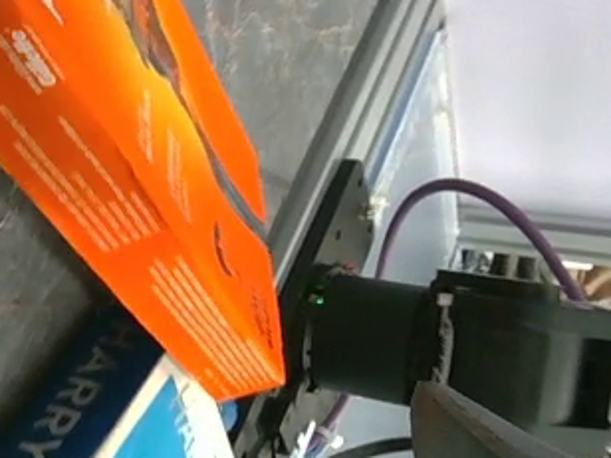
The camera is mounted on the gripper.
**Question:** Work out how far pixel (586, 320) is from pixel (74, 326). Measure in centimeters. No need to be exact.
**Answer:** They're about 22 cm apart.

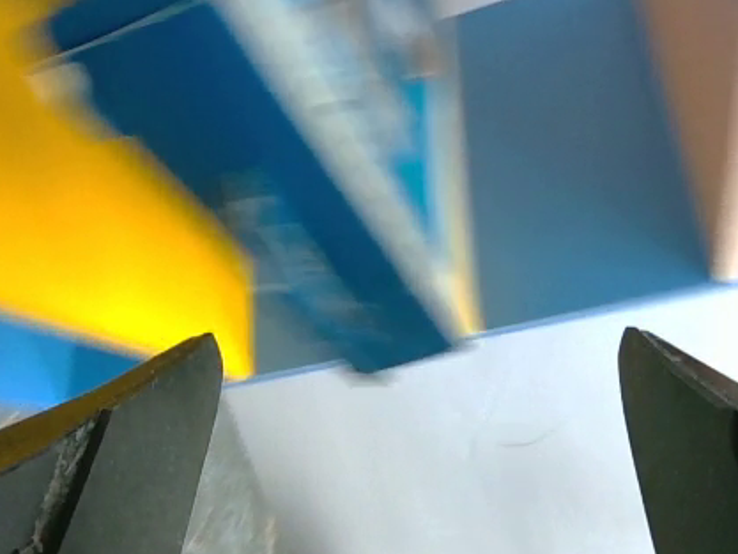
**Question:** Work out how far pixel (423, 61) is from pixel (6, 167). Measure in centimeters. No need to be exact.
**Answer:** They're about 17 cm apart.

